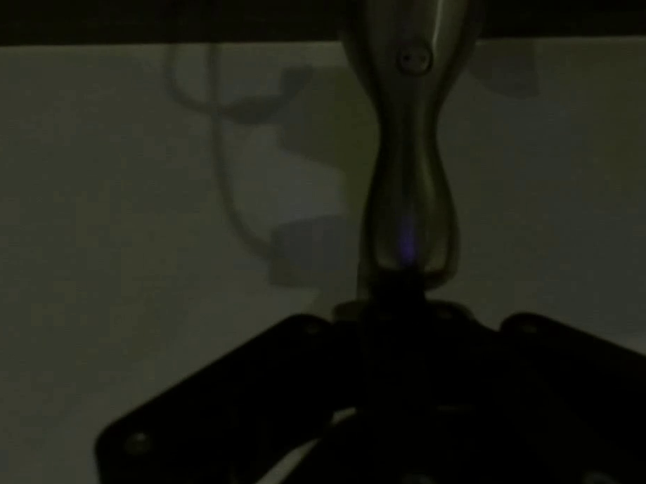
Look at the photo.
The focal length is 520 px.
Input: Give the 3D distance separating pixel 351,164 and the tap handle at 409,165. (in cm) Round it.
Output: approx. 13cm
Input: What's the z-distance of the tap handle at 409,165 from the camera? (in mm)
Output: approx. 149mm
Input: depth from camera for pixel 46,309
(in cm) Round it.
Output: approx. 26cm
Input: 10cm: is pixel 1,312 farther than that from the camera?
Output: yes
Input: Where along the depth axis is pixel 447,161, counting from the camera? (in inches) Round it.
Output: approx. 11in
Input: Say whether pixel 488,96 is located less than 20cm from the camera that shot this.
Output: no
